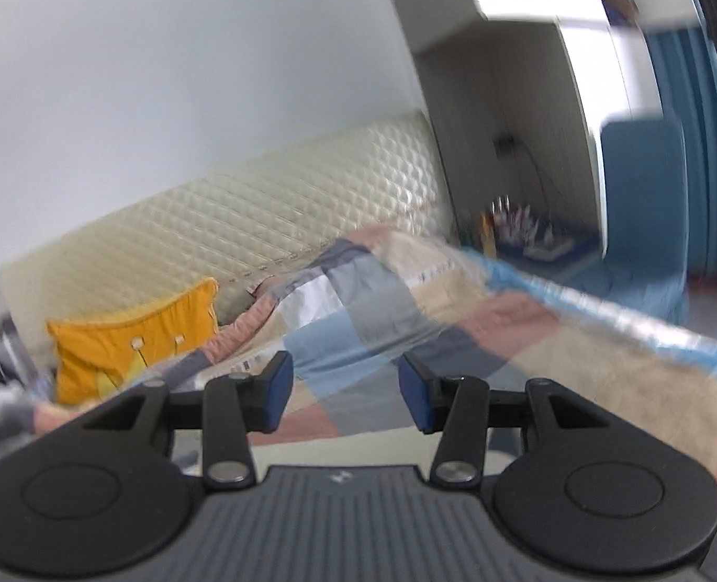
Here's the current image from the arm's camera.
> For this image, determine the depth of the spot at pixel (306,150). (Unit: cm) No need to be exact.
approx. 125 cm
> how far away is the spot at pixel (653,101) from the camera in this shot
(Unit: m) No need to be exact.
approx. 1.22 m
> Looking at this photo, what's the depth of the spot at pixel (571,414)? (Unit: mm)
approx. 77 mm
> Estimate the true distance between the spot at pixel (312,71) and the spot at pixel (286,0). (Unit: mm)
approx. 336 mm
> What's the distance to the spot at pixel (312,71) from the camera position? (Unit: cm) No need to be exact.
approx. 129 cm
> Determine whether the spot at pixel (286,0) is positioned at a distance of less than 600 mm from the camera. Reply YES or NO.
NO
